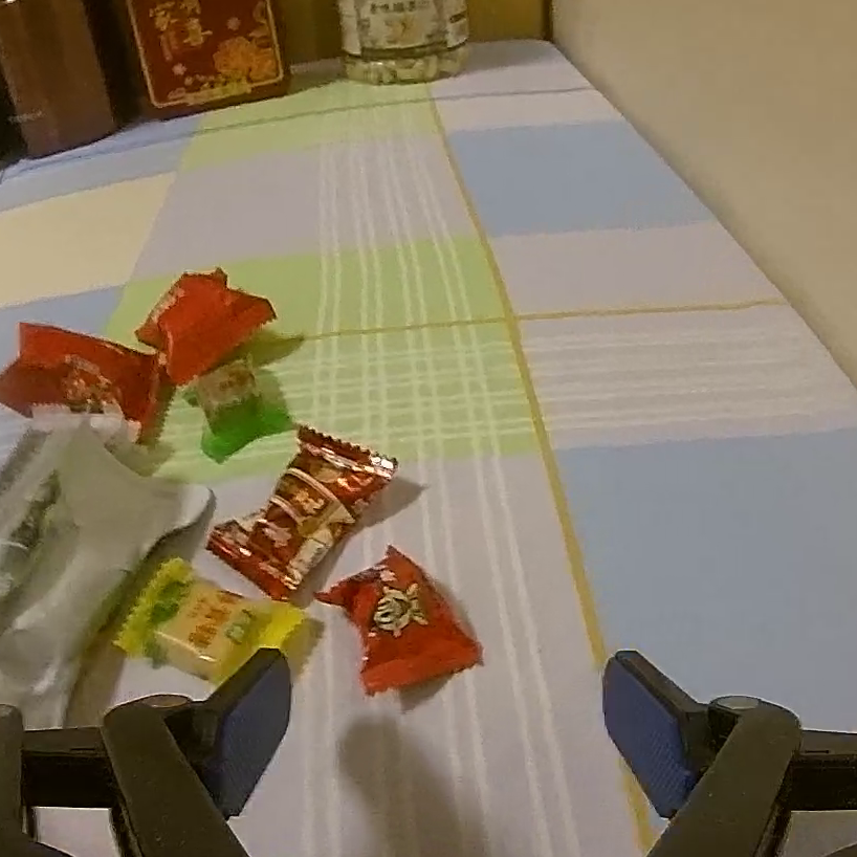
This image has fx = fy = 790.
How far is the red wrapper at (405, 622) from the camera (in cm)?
20.6
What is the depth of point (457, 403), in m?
0.271
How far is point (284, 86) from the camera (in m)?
0.546
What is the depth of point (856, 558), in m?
0.207
